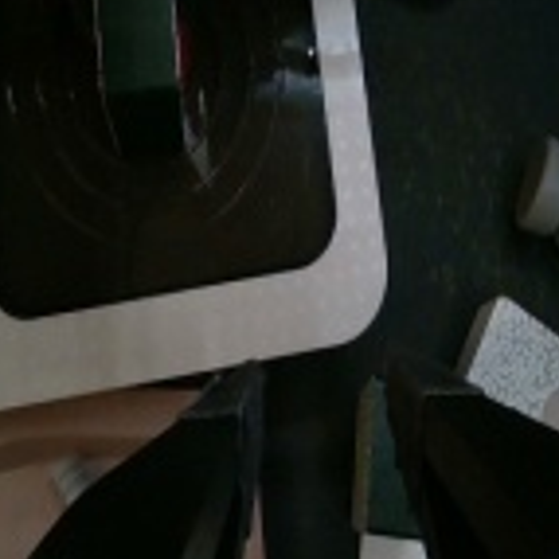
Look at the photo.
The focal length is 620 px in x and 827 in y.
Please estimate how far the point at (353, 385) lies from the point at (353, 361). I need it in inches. 0.3
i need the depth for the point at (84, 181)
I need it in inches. 9.1
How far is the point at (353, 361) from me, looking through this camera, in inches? 9.6
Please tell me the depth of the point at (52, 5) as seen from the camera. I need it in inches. 9.5
